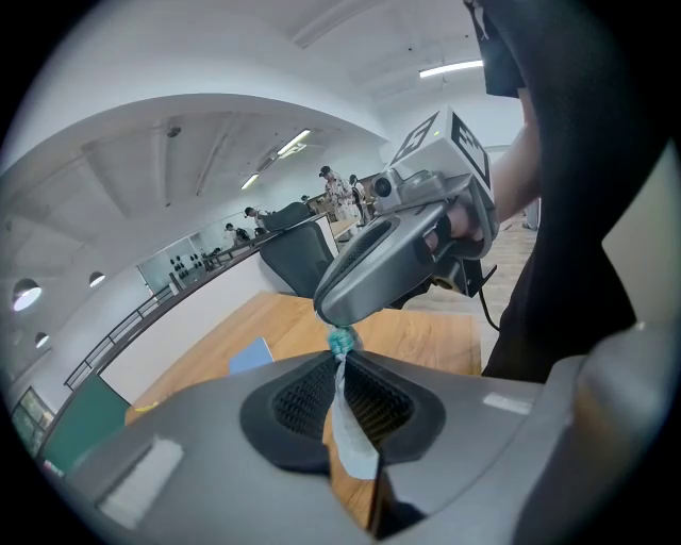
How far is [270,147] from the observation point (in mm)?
3612

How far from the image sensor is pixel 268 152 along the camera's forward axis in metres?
3.779

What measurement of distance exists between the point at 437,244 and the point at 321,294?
8.0 cm

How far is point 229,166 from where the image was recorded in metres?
3.618

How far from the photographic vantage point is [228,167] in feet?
11.949

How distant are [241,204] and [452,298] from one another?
6604 millimetres

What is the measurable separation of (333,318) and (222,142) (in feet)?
14.969

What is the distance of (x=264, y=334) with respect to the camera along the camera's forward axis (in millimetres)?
526

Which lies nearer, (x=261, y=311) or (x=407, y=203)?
(x=407, y=203)

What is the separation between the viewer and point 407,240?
82 mm

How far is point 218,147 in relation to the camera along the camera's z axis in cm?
258.7

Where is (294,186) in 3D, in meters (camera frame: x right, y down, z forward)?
(-1.487, -2.717, 4.732)

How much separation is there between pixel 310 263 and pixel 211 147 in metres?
4.053

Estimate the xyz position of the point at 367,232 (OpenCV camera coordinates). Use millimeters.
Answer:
(25, -35, 143)

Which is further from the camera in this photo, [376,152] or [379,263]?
[376,152]

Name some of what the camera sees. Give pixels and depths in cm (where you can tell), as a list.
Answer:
- teal zipper knot [341, 342]: 11.1 cm
- zipper pouch [349, 432]

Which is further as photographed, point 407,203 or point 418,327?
point 418,327

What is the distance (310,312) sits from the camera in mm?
573
